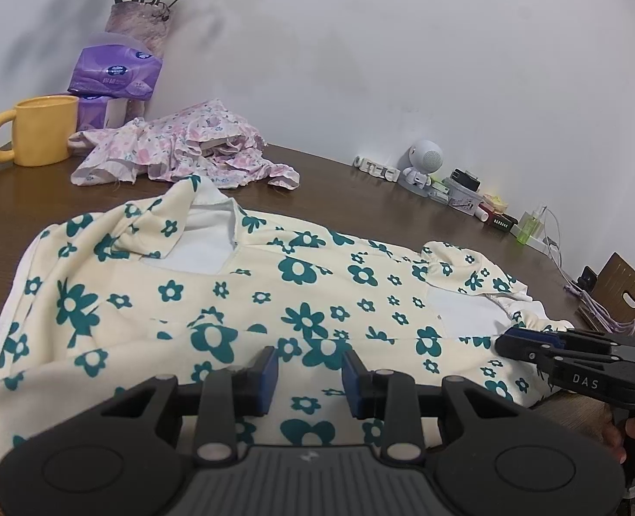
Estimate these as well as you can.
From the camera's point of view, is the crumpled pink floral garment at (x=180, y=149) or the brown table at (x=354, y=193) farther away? Comparing the brown table at (x=354, y=193) with the crumpled pink floral garment at (x=180, y=149), the object at greater depth is the brown table.
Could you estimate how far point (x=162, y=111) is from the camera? The depth of point (x=162, y=111) is 58 cm.
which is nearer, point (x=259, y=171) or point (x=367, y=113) In this photo, of point (x=259, y=171) and point (x=367, y=113), the one closer to the camera is point (x=259, y=171).
